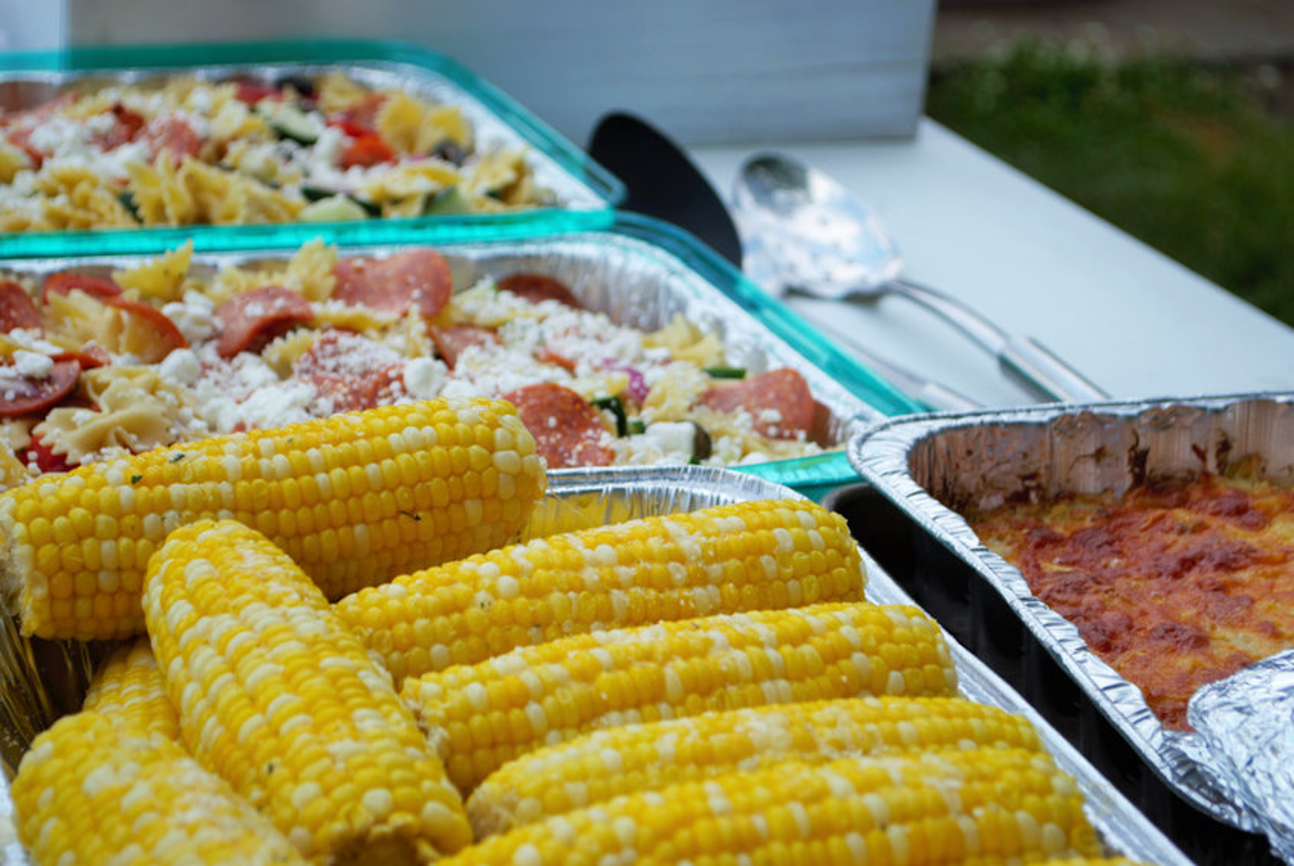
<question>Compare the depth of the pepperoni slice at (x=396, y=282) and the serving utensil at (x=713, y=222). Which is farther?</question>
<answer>The serving utensil is further away.</answer>
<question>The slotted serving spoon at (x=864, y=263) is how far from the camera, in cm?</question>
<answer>109.6 cm, roughly.</answer>
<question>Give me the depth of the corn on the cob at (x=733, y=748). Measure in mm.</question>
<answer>Estimated at 600 mm.</answer>
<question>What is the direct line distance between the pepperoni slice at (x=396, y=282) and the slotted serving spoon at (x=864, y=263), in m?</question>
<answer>About 0.280 m apart.</answer>
